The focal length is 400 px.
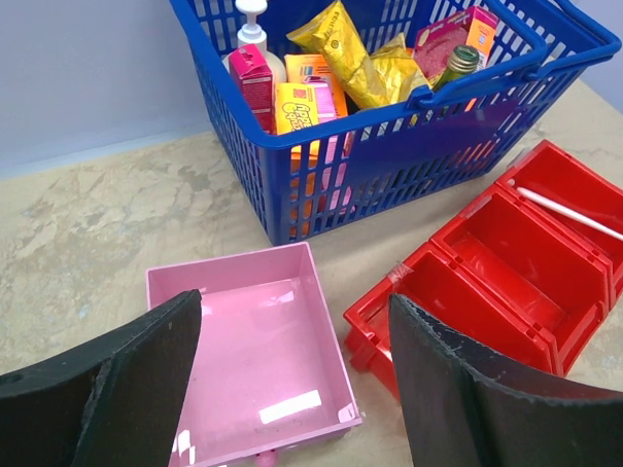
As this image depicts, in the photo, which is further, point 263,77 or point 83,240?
point 83,240

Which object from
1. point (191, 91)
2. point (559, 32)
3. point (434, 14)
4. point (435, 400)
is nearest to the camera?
point (435, 400)

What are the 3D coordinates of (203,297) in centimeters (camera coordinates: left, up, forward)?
(11.2, -6.6, 41.5)

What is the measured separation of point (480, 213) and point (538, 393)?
1.383 ft

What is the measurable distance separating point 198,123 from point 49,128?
0.583 feet

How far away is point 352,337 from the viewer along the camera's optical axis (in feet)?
1.195

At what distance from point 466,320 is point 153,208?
370 mm

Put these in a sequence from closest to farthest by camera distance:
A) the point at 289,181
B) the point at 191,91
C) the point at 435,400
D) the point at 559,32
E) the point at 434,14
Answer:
the point at 435,400, the point at 289,181, the point at 559,32, the point at 191,91, the point at 434,14

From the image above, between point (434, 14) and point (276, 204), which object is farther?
point (434, 14)

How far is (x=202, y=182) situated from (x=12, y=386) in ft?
1.491

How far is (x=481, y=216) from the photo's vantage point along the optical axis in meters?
0.466

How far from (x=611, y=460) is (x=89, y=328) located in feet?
1.423

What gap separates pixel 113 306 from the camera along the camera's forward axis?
1.332 ft

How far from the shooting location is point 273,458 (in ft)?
1.010

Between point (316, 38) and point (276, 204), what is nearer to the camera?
point (276, 204)

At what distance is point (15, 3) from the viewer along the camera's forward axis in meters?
0.384

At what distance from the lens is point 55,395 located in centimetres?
6.4

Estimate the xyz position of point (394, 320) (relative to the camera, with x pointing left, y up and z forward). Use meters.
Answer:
(-0.029, -0.030, 0.137)

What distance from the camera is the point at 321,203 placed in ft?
1.346

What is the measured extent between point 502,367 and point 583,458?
3.3 centimetres

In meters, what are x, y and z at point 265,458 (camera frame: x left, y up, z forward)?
(0.036, -0.173, 0.305)

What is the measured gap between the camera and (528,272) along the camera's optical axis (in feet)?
1.504

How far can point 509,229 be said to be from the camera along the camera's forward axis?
44.7 cm
